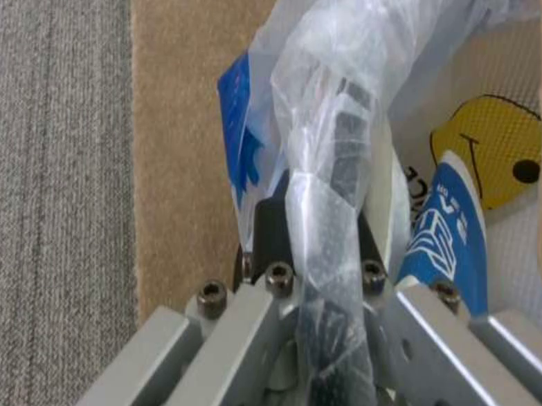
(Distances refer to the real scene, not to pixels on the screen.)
The Euclidean distance from pixel (x=482, y=353) to pixel (x=135, y=220) measures 36.7 centimetres.
Pixel (x=135, y=220) has a depth from the camera of 38.0 centimetres.
Along the camera's viewing axis, pixel (x=482, y=353) is 7.0 centimetres out.
Weighing pixel (x=405, y=301) against pixel (x=8, y=378) for camera distance, the nearer is pixel (x=405, y=301).
When pixel (x=470, y=220) and pixel (x=490, y=380) are compared by camera distance, the farther is pixel (x=470, y=220).
Relative to the camera, pixel (x=77, y=99) sits at a depth of 41.0 centimetres.
